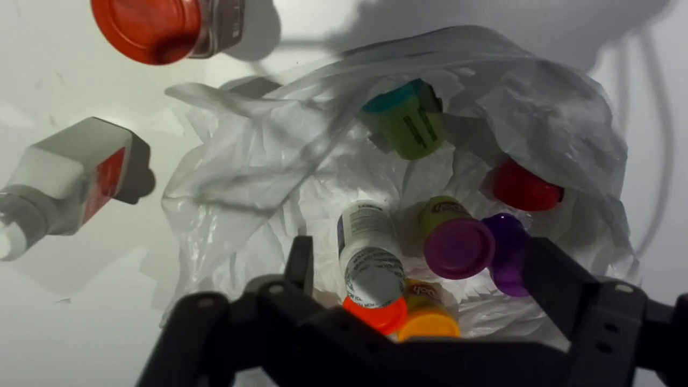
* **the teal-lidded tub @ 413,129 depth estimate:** 25.7 centimetres
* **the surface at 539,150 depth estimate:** 25.3 centimetres
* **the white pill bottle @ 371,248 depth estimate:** 26.6 centimetres
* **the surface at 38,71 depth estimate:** 27.2 centimetres
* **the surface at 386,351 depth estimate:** 8.4 centimetres
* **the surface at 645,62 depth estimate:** 28.7 centimetres
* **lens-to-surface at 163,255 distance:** 34.4 centimetres
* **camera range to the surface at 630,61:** 28.6 centimetres
